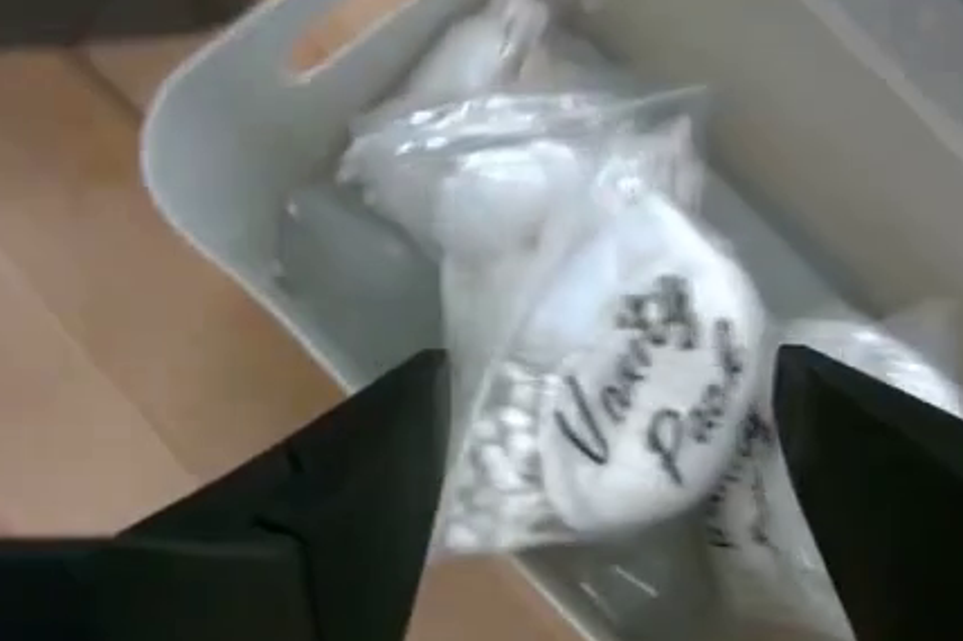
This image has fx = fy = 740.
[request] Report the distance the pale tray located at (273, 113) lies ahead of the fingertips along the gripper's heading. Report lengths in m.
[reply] 0.074 m
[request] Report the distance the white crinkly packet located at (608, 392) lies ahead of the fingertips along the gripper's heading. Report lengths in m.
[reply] 0.038 m
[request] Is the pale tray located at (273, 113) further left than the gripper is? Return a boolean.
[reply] True
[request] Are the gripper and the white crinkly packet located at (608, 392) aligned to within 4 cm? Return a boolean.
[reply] True
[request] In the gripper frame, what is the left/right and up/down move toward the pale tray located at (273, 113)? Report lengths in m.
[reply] 0.076 m left; 0.029 m up
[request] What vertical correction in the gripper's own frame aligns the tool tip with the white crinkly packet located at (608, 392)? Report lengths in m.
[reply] 0.023 m down
